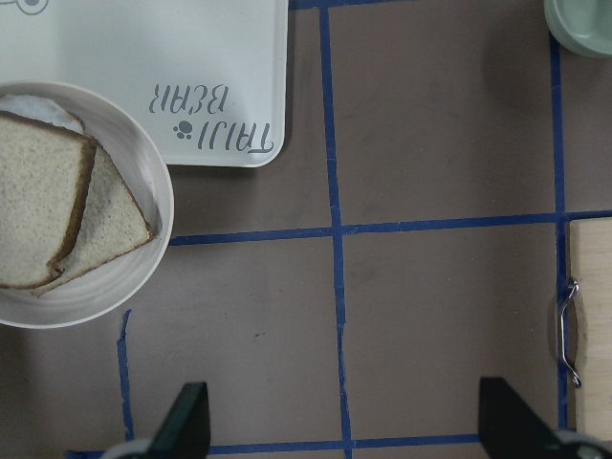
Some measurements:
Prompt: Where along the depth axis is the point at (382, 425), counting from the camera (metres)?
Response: Looks like 0.488 m.

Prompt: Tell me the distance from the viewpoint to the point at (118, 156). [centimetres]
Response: About 37.4 cm from the camera.

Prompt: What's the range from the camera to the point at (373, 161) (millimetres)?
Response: It's roughly 467 mm from the lens.

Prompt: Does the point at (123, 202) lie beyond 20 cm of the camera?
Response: Yes.

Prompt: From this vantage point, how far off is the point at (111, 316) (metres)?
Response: About 0.482 m.

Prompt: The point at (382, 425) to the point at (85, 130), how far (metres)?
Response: Looks like 0.415 m.

